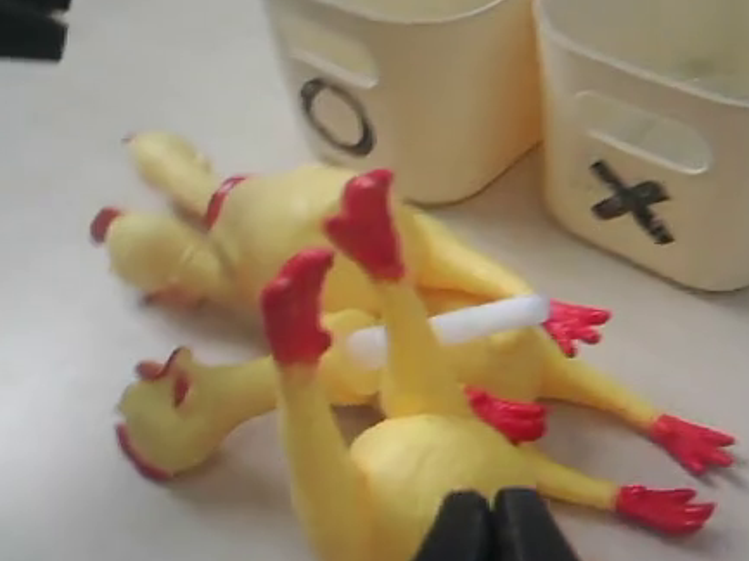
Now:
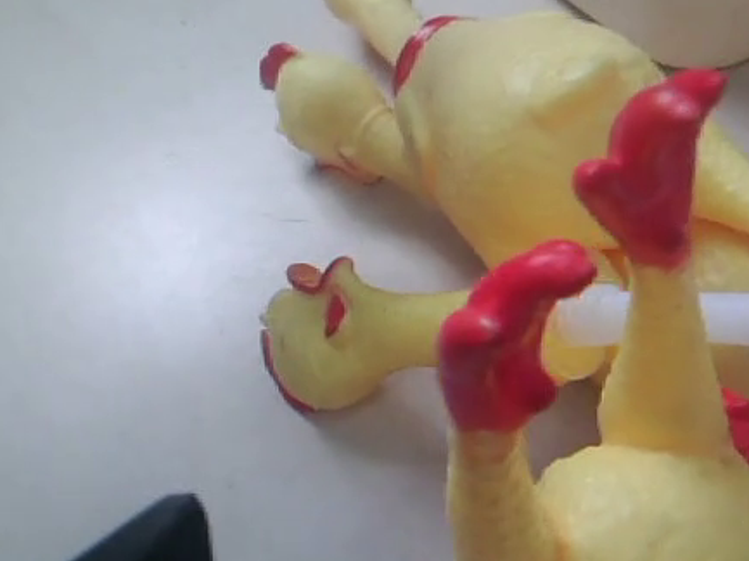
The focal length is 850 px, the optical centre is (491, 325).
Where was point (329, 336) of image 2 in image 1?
[177, 407]
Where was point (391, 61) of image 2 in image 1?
[201, 211]
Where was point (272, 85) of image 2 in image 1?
[103, 238]
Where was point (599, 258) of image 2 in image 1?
[372, 317]
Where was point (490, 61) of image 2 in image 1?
[281, 195]
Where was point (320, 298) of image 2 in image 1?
[166, 381]
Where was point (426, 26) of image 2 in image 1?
[226, 183]
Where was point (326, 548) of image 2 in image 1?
out of view
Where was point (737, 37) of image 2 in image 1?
[463, 175]
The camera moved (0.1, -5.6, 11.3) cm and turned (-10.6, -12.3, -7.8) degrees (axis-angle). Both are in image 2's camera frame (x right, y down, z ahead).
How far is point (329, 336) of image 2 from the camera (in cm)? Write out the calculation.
In image 1: (177, 407)
Lens distortion: small
Without the rotation = (177, 407) rotated by (10.6, 12.3, 7.8) degrees = (374, 220)
Parallax in y = 220 - 336 = -116 px
Pixels from centre = 220 - 325 = -105 px
Depth = (focal length * move down - pixels from centre * move ahead) / parallax = (850 * (-5.6) - (-105) * 11.3) / (-116) = (-4760 - (-1186.5)) / (-116) = -3573.5 / (-116) = 30.8 cm
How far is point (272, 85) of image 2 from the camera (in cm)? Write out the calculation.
In image 1: (103, 238)
Lens distortion: small
Without the rotation = (103, 238) rotated by (10.6, 12.3, 7.8) degrees = (321, 47)
Parallax in x = 321 - 272 = 49 px
Pixels from centre = 321 - 491 = -170 px
Depth = (focal length * move right - pixels from centre * move ahead) / parallax = (850 * 0.1 - (-170) * 11.3) / 49 = (85 - (-1921)) / 49 = 2006 / 49 = 40.9 cm
